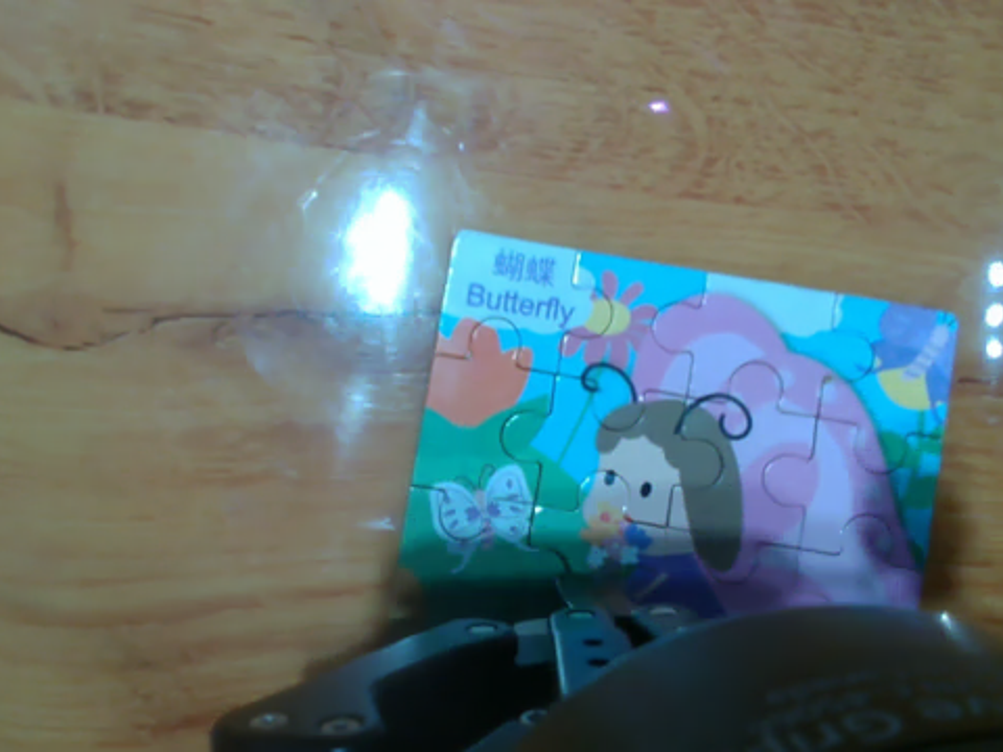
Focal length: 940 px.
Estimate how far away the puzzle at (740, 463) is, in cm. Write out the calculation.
Actual size ≈ 11.6 cm
Endpoints: (425, 411), (932, 496)
Apparent size = √((932 - 425)² + (496 - 411)²) = 514 px
Depth = focal length × actual size / apparent size = 940 × 11.6 / 514 = 21.2 cm
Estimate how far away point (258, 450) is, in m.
0.217
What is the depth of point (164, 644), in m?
0.215
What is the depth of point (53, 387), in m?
0.216
